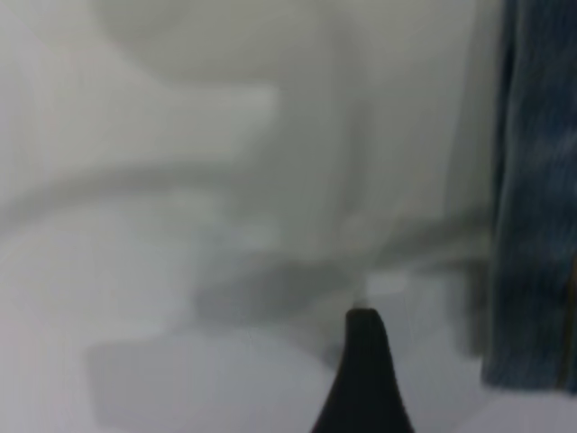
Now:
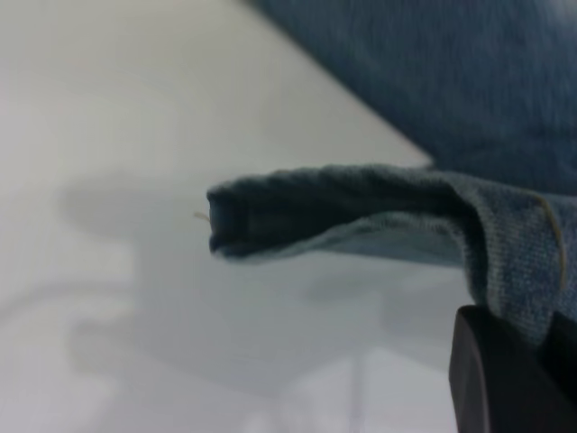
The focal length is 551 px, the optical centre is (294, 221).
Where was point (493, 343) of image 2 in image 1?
on the gripper
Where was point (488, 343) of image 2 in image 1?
on the gripper
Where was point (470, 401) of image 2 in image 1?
on the gripper
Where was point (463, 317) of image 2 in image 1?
on the gripper
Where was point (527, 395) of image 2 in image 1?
on the gripper
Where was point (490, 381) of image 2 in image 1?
on the gripper
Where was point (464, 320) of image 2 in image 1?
on the gripper
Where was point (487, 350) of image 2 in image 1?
on the gripper
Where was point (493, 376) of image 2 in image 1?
on the gripper
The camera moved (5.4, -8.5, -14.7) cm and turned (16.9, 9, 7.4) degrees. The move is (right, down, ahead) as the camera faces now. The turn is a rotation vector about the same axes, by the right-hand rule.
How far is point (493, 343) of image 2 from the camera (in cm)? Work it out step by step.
In image 1: it moves with the camera, so can't triangulate
Estimated depth ≈ 10.8 cm
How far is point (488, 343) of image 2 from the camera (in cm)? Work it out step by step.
In image 1: it moves with the camera, so can't triangulate
Estimated depth ≈ 10.8 cm
